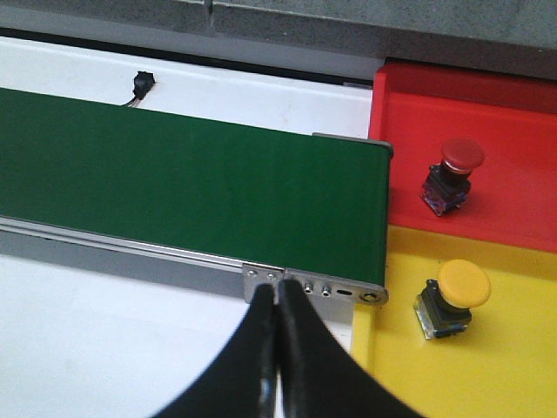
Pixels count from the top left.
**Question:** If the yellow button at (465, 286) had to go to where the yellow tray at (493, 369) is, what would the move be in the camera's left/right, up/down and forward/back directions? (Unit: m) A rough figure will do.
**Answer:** 0.04 to the right, 0.07 down and 0.04 forward

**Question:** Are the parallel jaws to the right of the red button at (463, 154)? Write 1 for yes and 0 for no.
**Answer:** 0

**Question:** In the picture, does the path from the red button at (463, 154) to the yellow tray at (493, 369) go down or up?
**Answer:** down

